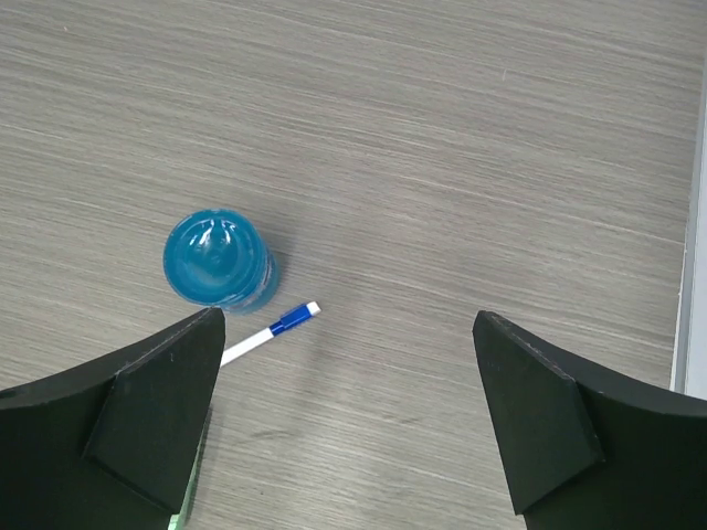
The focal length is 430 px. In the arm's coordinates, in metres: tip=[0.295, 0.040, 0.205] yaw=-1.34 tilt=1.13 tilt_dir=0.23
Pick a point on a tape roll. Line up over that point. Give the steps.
Tape roll: pixel (219, 260)
Spot straight below the gripper: (350, 350)
Offset right in the image: about -0.083 m
Offset up in the image: about 0.050 m
Image right, in the arm's axes = (cos(yaw), sin(yaw)) = (cos(-1.34), sin(-1.34)) = (0.229, -0.973)
Image up, in the arm's axes = (-sin(yaw), cos(yaw)) = (0.973, 0.229)
Move = offset right * image right + offset up * image up = -0.083 * (0.229, -0.973) + 0.050 * (0.973, 0.229) = (0.030, 0.092) m
Goal = tip + move = (0.295, 0.040) + (0.030, 0.092) = (0.325, 0.132) m
Length of the move = sqrt(0.030^2 + 0.092^2) = 0.097 m
Lined up to begin with (within 0.02 m)? 0.097 >= 0.02, so no
